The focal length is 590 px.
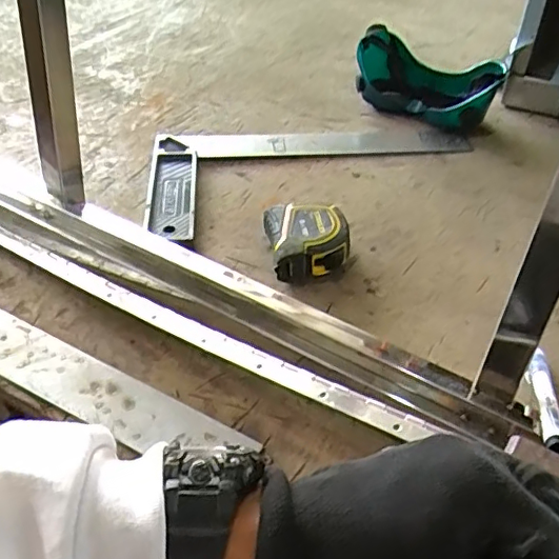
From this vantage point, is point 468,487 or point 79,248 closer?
point 468,487

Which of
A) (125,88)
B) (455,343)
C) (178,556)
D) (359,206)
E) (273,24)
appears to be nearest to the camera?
(178,556)

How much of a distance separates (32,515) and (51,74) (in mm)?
467

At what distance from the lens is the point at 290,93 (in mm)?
784

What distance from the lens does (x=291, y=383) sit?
1.242 feet

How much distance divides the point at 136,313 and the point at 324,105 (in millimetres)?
436

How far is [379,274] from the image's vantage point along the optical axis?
51.8cm

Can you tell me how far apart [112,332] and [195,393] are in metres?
0.092

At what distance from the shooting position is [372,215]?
0.585 m

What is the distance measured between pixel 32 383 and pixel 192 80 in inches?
20.53

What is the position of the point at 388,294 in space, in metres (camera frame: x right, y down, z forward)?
(0.093, 0.013, 0.500)

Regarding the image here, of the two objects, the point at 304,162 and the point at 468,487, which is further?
the point at 304,162

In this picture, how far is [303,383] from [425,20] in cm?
83.6

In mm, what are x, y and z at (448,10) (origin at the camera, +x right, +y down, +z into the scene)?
(294, -467, 1029)

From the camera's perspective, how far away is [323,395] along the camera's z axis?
0.362 meters

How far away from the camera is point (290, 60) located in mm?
858

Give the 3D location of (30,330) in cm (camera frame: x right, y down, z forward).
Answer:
(-19.6, 4.0, 46.6)

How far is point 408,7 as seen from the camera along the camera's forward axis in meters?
1.048

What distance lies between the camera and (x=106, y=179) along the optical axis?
631mm

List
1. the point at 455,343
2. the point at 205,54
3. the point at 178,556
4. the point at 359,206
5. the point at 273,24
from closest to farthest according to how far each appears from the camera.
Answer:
the point at 178,556, the point at 455,343, the point at 359,206, the point at 205,54, the point at 273,24

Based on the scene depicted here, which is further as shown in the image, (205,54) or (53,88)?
(205,54)

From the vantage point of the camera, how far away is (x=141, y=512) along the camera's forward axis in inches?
8.56

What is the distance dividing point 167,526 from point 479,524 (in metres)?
0.117
